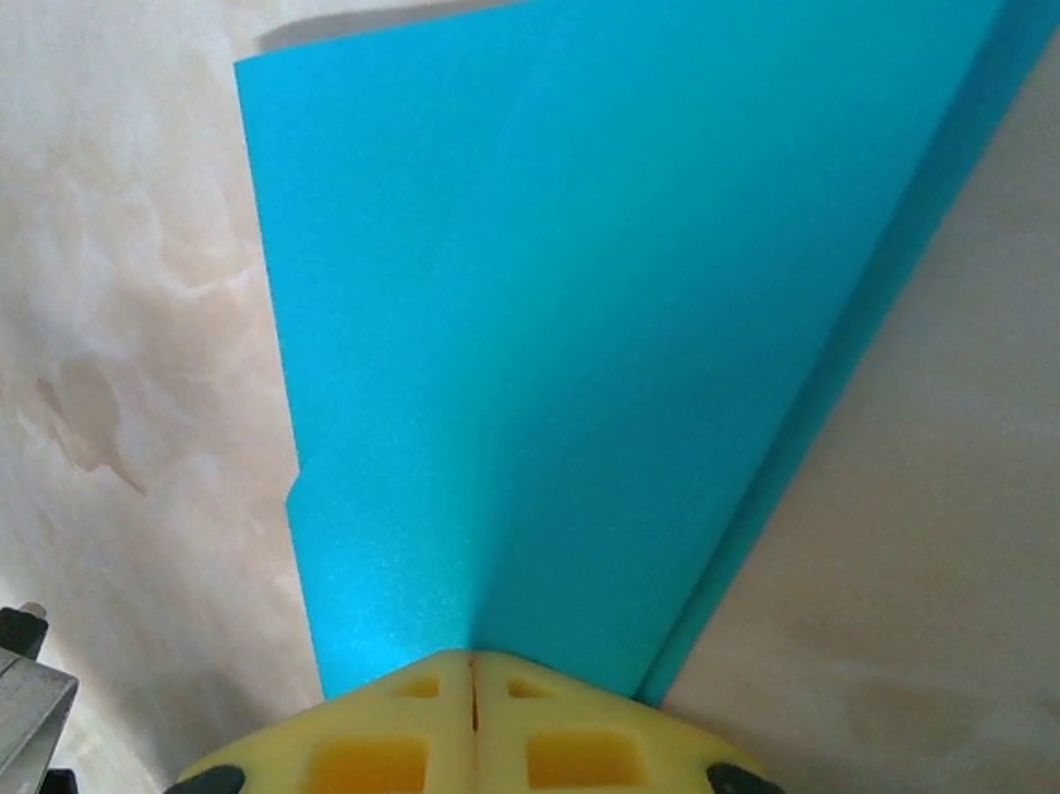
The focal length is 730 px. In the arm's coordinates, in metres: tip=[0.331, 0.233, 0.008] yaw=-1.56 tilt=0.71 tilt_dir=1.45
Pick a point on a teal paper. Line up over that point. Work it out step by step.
Teal paper: at (562, 327)
Where the gripper would land: (479, 684)
Error right in the image ≈ 0.010 m
Error up in the image ≈ 0.049 m
Image right, in the arm's axes = (cos(yaw), sin(yaw)) = (cos(-1.56), sin(-1.56)) = (0.011, -1.000)
Image up, in the arm's axes = (-sin(yaw), cos(yaw)) = (1.000, 0.011)
Move = error right × image right + error up × image up = 0.010 × (0.011, -1.000) + 0.049 × (1.000, 0.011) = (0.049, -0.009) m
Goal = tip + move = (0.331, 0.233) + (0.049, -0.009) = (0.380, 0.224) m
Distance to move = √(0.049² + (-0.009)²) = 0.050 m
Lined up before moving (within 0.02 m)? 0.050 ≥ 0.02, so no
